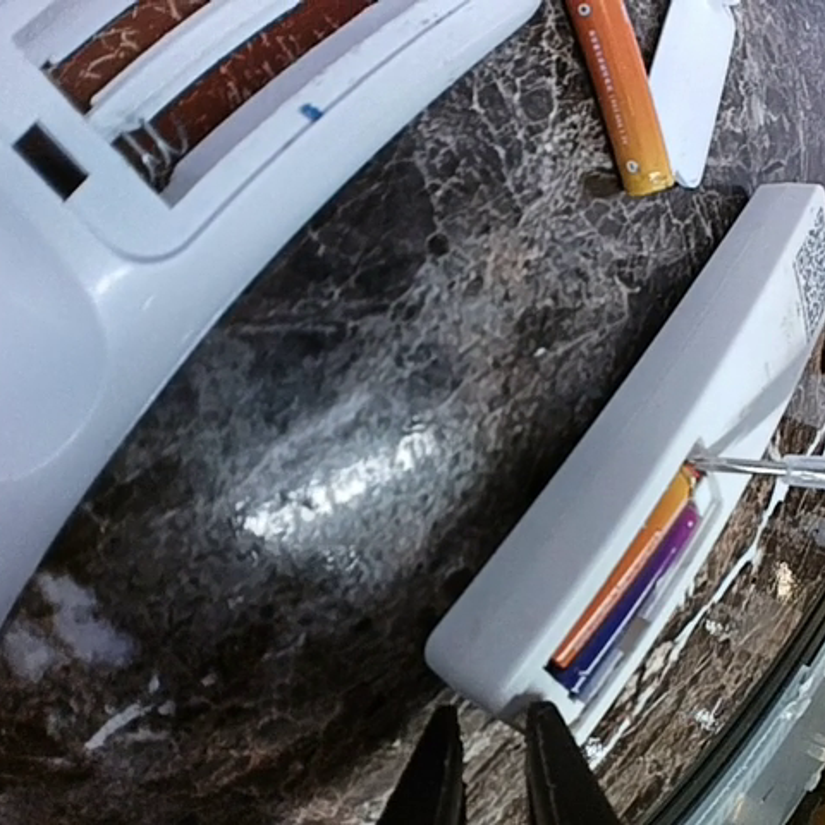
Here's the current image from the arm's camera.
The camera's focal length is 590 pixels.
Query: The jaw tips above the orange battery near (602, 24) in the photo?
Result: No.
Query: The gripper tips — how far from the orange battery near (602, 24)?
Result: 12.4 centimetres.
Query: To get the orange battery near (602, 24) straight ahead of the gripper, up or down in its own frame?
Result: Up.
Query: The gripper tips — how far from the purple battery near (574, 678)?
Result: 1.6 centimetres.
